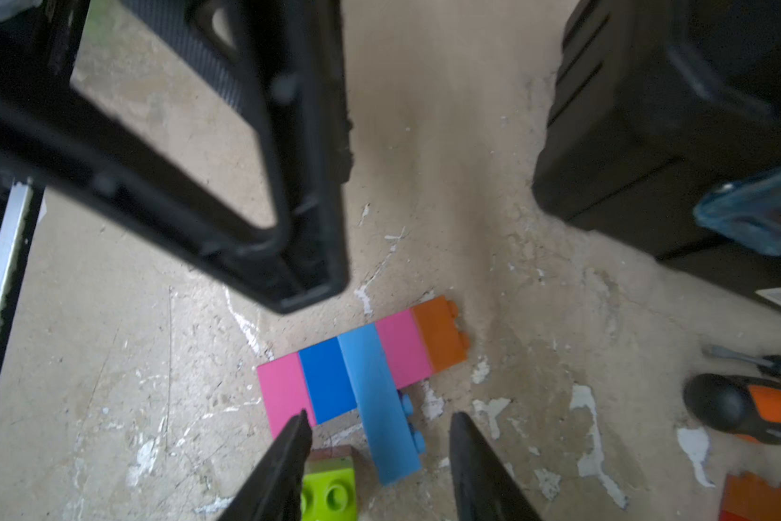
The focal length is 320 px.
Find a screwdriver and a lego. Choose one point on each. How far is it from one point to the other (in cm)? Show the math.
Screwdriver: at (754, 408), depth ≈ 16.7 cm
Lego: at (330, 390), depth ≈ 14.6 cm
Gap across the image ≈ 22.1 cm
Depth gap = 16.7 - 14.6 = 2.1 cm
Total distance = √(gap across the image² + depth gap²) = √(22.1² + 2.1²) = 22.2 cm
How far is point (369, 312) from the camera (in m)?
0.19
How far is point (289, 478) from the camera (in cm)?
7.5
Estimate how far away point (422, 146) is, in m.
0.23
